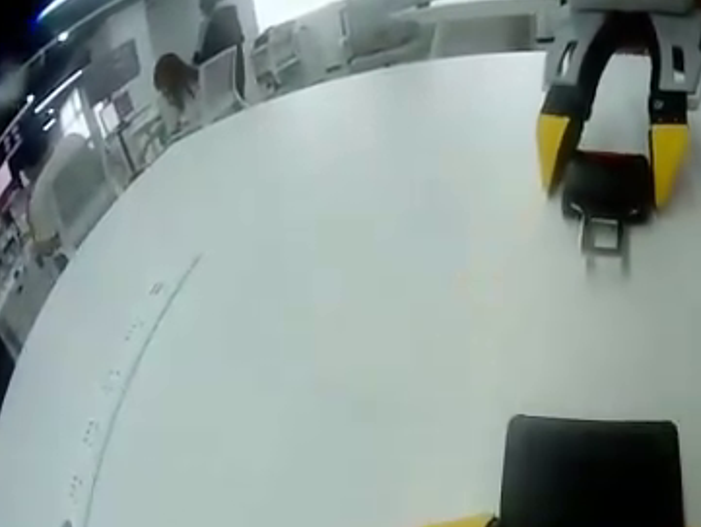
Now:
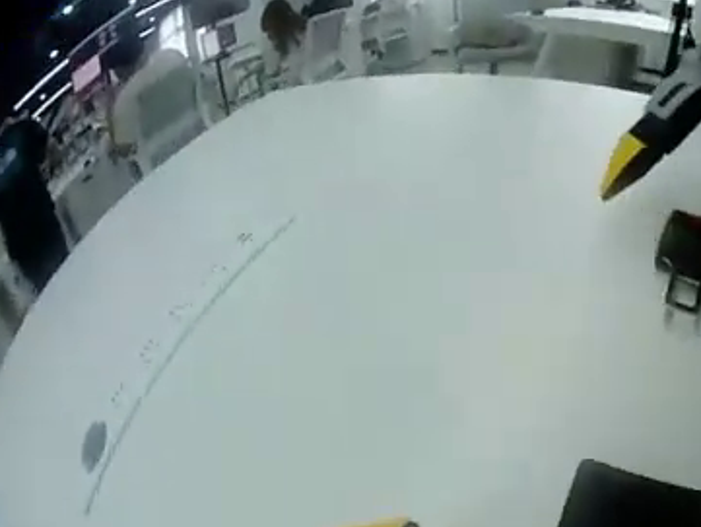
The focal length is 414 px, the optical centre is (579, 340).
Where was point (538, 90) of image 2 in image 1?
[435, 72]
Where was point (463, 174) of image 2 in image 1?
[359, 166]
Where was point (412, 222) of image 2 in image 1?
[314, 225]
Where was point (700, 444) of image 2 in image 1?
[653, 374]
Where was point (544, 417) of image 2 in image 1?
[475, 383]
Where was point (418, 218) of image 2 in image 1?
[319, 220]
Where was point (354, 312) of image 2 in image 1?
[269, 328]
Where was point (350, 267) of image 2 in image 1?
[260, 285]
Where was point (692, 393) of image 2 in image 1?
[632, 322]
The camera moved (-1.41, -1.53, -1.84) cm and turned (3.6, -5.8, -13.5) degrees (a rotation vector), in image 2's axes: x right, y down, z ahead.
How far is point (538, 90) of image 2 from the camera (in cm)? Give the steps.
In image 1: (435, 72)
Lens distortion: too large to triangulate
Depth ≈ 51.6 cm
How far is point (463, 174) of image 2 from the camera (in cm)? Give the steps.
In image 1: (359, 166)
Lens distortion: too large to triangulate
Depth ≈ 32.3 cm
